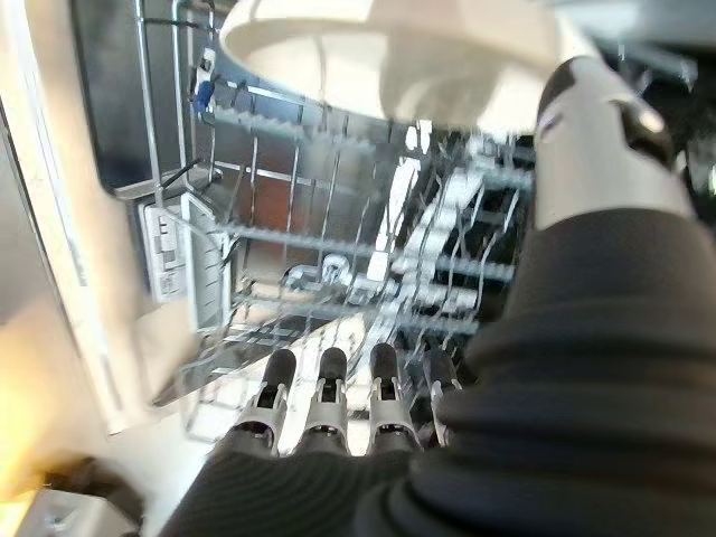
The direct distance between the surface at (220, 210) and the surface at (210, 29) works out to 0.136 m.
From where the picture was taken, the surface at (408, 267) is about 0.376 m away.
From the viewpoint of this photo, the surface at (220, 210) is 0.313 m away.
From the lens, the surface at (210, 29) is about 0.244 m away.
The surface at (173, 187) sits 0.296 m from the camera.
